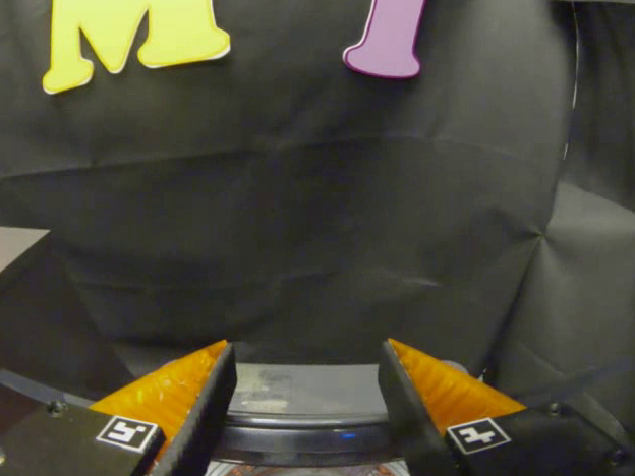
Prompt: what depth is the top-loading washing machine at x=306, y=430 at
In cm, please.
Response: 26.4 cm.

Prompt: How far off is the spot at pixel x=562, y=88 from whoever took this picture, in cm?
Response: It's 38.5 cm away.

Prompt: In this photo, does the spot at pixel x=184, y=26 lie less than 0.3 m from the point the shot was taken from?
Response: no

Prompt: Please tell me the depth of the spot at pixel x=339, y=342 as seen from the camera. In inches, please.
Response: That's 33.4 in.

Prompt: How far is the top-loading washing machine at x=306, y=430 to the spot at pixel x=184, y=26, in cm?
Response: 61.7 cm or so.

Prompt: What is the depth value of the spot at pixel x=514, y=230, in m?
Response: It's about 0.547 m away.

